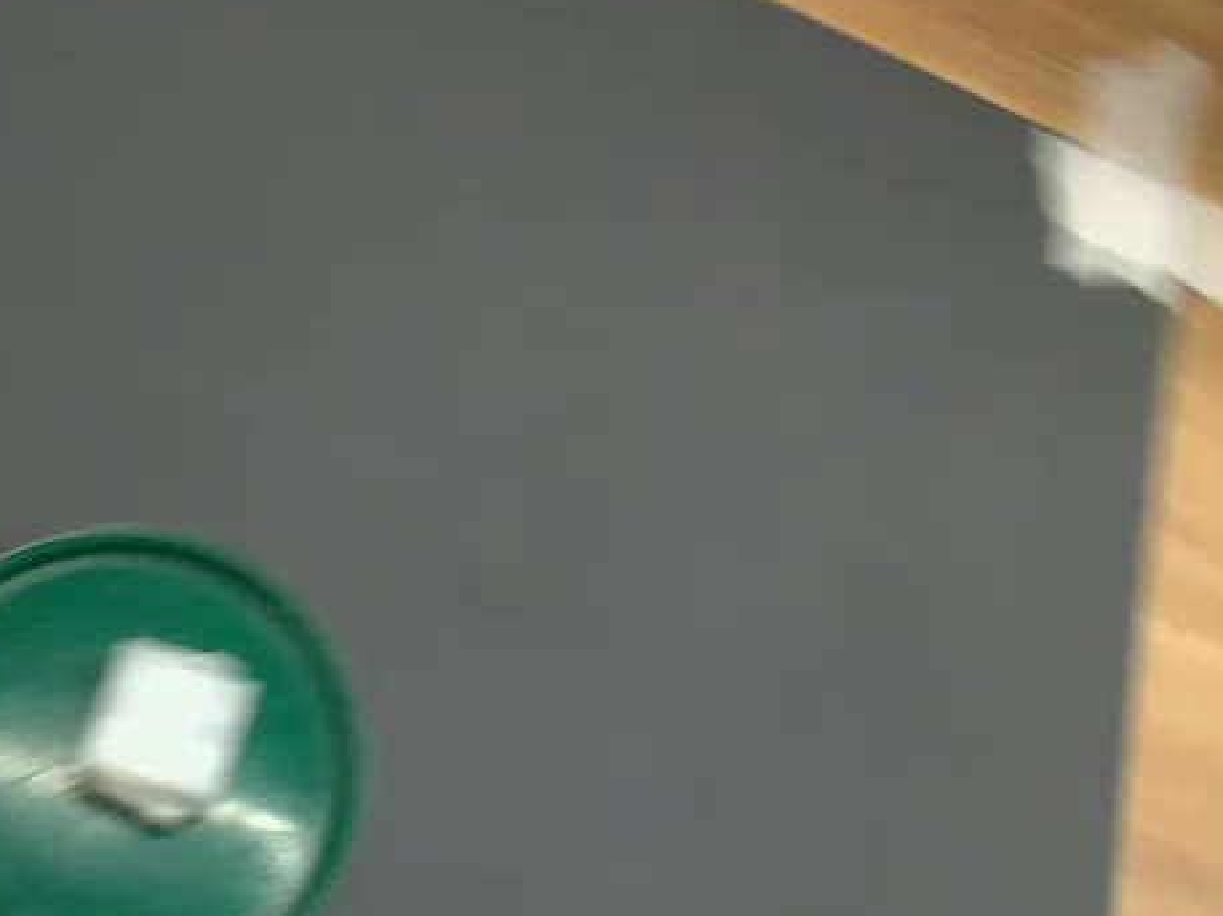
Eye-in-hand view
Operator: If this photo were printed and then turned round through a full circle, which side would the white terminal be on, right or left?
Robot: left
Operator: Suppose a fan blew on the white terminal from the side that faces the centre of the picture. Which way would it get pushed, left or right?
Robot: left
